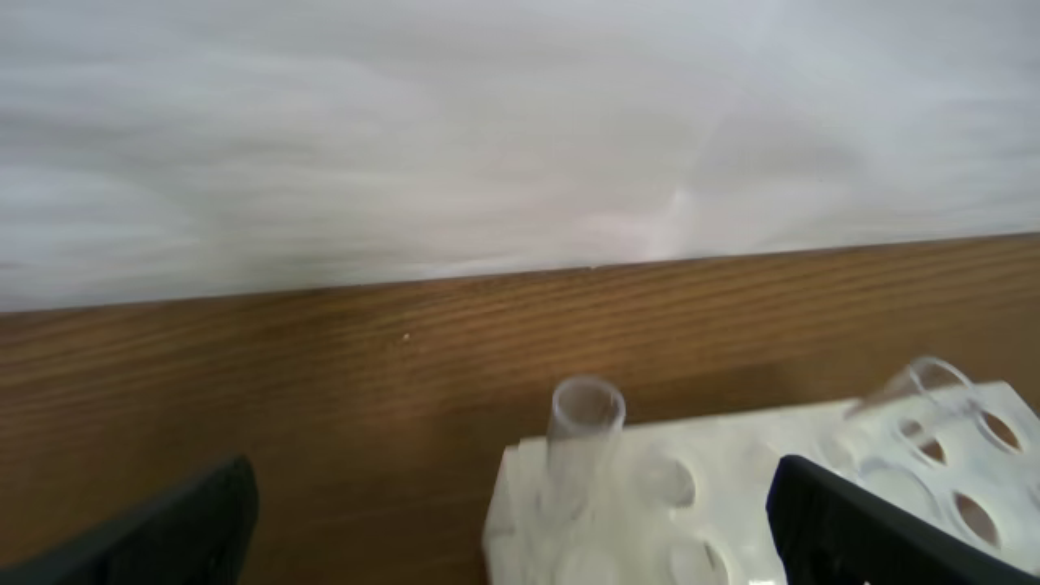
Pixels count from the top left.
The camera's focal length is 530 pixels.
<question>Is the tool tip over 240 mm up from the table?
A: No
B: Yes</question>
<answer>A</answer>
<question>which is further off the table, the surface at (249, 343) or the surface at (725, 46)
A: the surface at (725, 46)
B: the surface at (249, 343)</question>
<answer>A</answer>
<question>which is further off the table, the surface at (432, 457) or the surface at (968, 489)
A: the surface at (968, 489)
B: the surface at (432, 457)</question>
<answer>A</answer>
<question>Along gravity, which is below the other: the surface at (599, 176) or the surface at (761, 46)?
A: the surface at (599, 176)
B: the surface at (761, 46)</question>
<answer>A</answer>
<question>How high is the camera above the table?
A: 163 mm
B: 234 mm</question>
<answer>B</answer>
